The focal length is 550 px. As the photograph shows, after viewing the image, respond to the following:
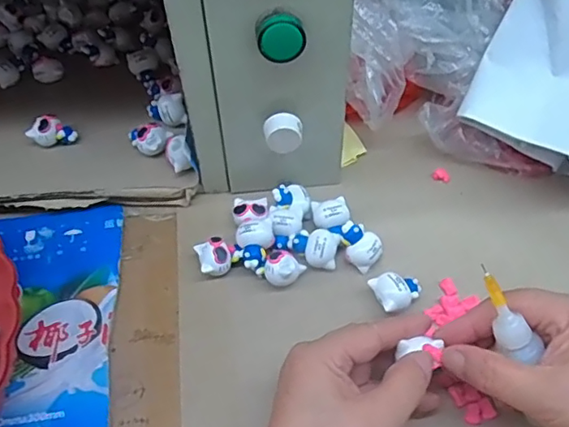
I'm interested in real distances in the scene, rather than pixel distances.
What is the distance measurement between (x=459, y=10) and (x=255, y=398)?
31.5 centimetres

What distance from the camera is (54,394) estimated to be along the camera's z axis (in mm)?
328

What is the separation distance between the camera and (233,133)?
0.389 metres

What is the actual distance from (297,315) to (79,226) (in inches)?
7.00

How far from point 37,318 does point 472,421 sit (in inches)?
10.91

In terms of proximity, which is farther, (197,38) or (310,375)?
(197,38)

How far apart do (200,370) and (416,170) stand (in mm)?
229

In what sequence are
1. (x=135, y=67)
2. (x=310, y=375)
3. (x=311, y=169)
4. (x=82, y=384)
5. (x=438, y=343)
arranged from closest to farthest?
(x=310, y=375)
(x=438, y=343)
(x=82, y=384)
(x=311, y=169)
(x=135, y=67)

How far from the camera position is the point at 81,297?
370 millimetres

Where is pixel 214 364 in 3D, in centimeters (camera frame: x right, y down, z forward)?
(-4.3, 9.4, 34.2)

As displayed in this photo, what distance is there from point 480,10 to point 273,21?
19.9cm

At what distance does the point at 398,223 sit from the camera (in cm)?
41.7

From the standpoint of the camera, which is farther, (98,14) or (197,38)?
(98,14)

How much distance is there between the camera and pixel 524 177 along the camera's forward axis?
43.8 centimetres

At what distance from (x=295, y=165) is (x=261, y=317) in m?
0.126

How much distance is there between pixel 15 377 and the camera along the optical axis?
332 millimetres

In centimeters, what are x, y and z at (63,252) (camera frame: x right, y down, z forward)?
(-16.0, 2.8, 39.7)

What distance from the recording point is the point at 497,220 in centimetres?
41.3

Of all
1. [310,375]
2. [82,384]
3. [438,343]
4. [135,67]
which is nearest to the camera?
[310,375]

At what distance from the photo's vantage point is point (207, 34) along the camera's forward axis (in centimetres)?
32.5

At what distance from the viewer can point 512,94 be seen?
0.407 m

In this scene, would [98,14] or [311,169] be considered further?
[98,14]

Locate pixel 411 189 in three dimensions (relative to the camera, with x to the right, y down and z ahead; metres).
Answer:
(0.098, -0.019, 0.433)
